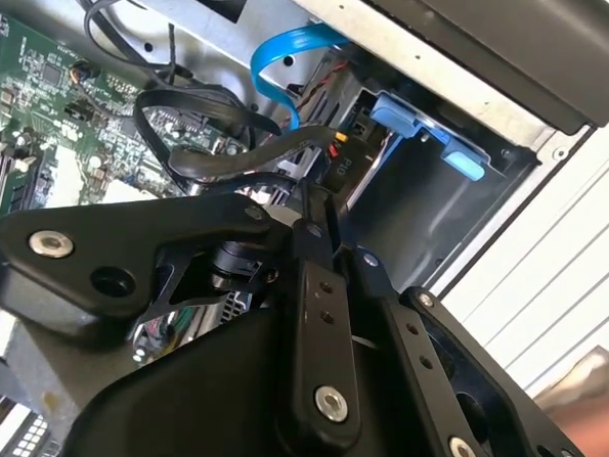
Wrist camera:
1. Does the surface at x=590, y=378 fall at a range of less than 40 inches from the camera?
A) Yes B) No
A) Yes
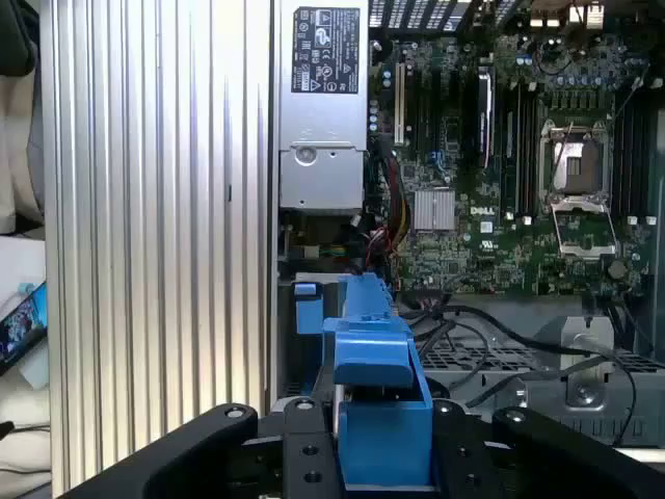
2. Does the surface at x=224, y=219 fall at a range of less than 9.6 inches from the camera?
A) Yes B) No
B) No
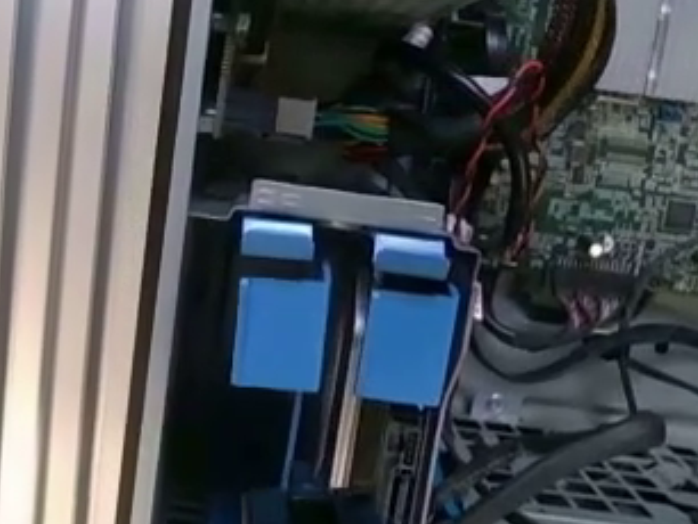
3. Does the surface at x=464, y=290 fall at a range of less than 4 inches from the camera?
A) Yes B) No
B) No
